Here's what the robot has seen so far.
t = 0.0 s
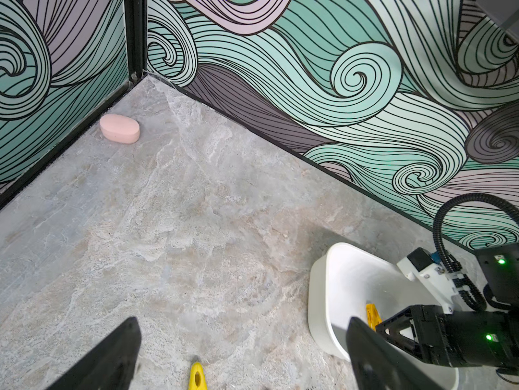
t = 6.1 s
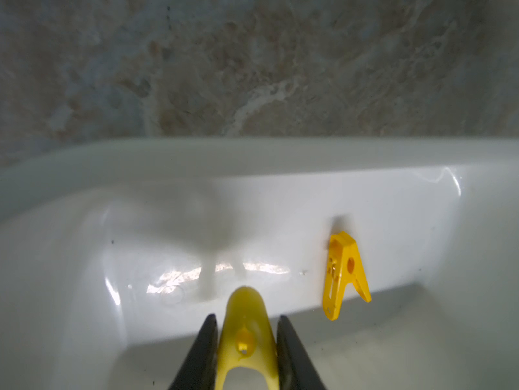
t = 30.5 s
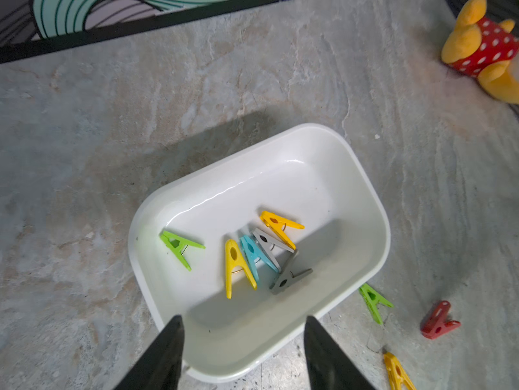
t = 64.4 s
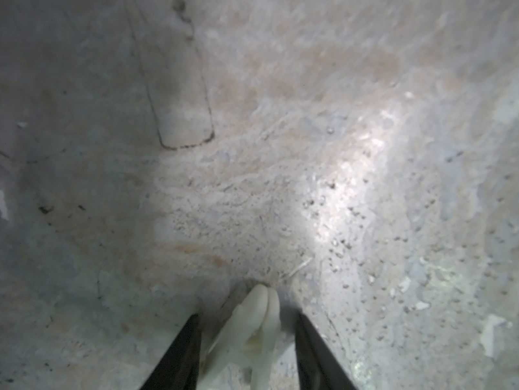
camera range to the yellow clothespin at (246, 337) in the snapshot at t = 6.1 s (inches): 3.2
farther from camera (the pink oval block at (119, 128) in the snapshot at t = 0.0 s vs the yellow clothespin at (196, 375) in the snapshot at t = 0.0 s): pink oval block
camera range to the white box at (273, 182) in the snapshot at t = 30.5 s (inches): 11.3
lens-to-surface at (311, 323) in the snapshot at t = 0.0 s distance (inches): 13.3
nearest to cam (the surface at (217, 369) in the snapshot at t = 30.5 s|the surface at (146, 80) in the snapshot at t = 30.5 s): surface at (217, 369) in the snapshot at t = 30.5 s
